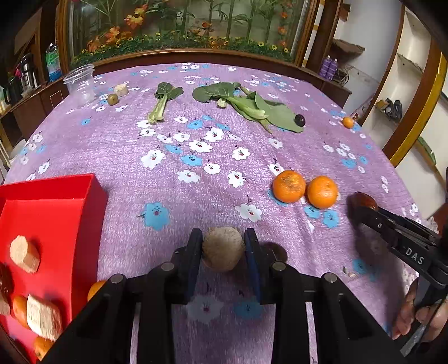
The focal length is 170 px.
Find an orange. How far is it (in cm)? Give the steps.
Location: (288, 185)
Opposite edges: (281, 201), (296, 172)
Span in pixels = √((296 - 281)² + (201 - 172)²) = 33 px
Physical span ≈ 3.1 cm
Distance = focal length × physical span / span in pixels = 170 × 3.1 / 33 = 16.0 cm
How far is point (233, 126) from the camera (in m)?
0.241
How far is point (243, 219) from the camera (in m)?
0.149
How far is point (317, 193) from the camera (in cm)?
15.6
